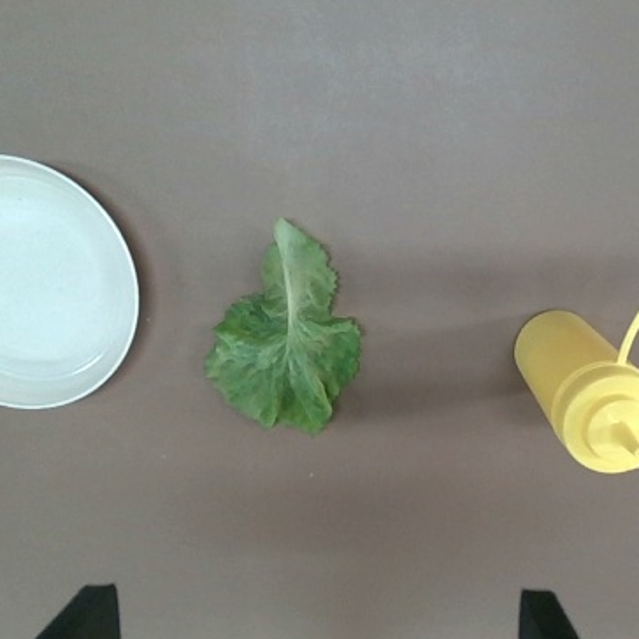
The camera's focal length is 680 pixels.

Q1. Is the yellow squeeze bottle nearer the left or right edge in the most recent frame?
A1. right

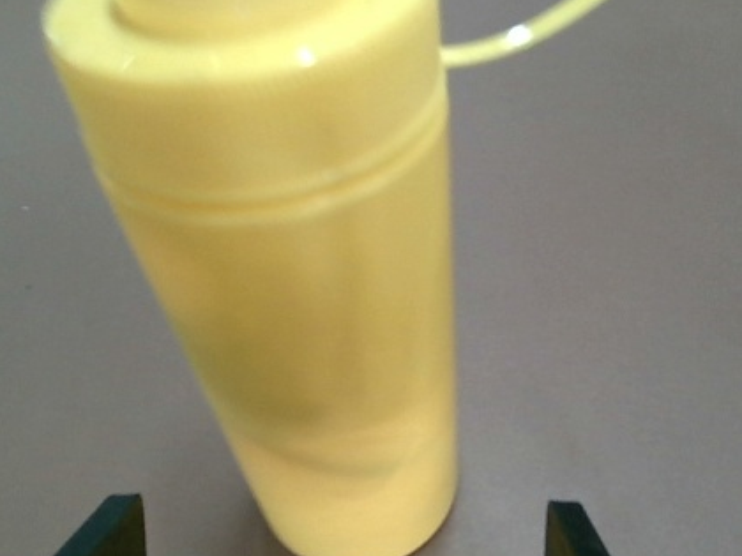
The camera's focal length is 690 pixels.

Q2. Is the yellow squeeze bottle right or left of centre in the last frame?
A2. left

